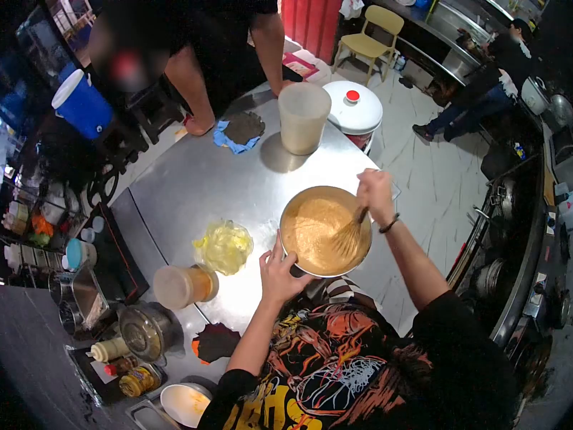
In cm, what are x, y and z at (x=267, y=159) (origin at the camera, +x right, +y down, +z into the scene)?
(-5.8, -16.7, 65.4)

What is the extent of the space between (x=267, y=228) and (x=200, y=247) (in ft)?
0.65

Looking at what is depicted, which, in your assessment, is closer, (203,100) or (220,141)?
(203,100)

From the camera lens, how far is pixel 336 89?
71.3 centimetres

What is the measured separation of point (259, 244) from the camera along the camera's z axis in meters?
0.60

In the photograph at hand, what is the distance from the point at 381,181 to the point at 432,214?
1436mm

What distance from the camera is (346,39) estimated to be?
4.507 feet

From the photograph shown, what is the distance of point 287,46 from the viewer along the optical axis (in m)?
1.81

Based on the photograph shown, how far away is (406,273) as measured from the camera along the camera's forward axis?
347 millimetres

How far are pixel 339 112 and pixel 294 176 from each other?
31.7 centimetres

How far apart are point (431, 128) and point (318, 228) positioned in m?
1.74

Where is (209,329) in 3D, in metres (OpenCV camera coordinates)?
(-0.221, 0.327, 0.536)

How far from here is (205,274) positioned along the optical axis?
55.1 centimetres

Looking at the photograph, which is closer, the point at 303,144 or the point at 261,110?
the point at 303,144

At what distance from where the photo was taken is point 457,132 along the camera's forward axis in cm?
149.0

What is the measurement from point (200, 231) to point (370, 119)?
2.367ft

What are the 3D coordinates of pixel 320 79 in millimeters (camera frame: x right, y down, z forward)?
(301, -1267, 1758)

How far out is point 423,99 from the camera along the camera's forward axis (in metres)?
1.67

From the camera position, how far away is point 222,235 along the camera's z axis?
1.812ft

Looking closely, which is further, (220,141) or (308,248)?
(220,141)

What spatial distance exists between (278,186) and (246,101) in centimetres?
35.5
